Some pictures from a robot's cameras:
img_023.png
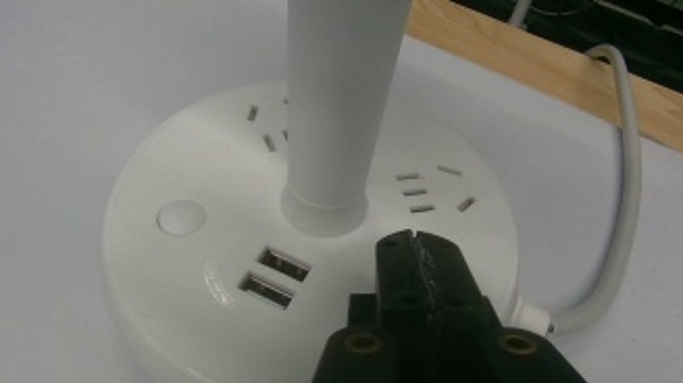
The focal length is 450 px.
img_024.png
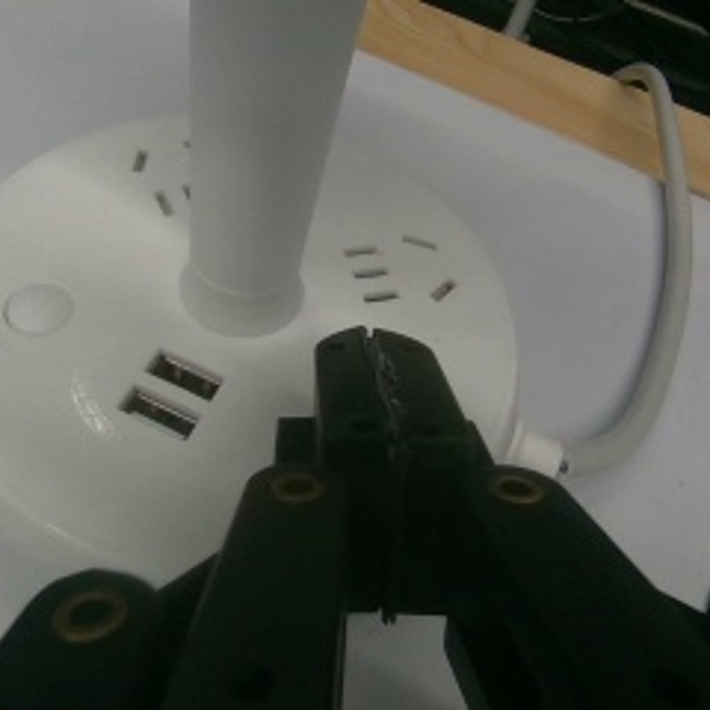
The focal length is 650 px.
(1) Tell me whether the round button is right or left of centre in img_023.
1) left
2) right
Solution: 1
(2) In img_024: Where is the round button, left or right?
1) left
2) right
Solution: 1
